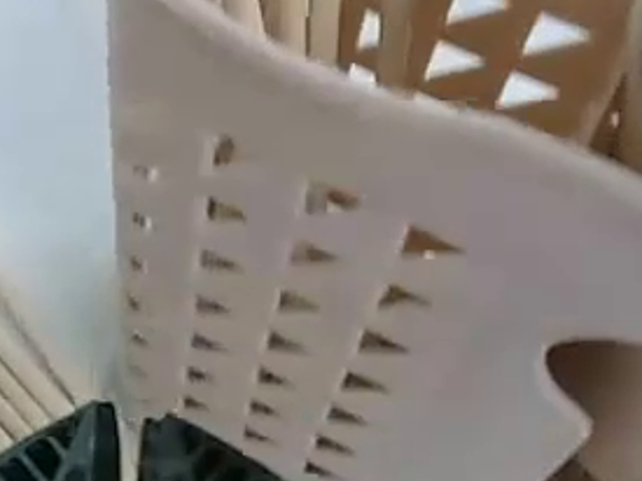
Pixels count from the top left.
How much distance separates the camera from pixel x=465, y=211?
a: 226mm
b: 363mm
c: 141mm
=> c
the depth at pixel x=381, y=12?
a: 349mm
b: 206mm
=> b
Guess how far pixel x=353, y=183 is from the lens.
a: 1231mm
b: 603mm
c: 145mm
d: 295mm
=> c
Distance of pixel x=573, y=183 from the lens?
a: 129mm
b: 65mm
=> a
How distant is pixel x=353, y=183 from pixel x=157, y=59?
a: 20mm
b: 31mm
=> b
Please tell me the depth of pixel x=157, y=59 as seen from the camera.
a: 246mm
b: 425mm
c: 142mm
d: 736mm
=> c
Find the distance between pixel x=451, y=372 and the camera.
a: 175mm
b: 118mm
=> a
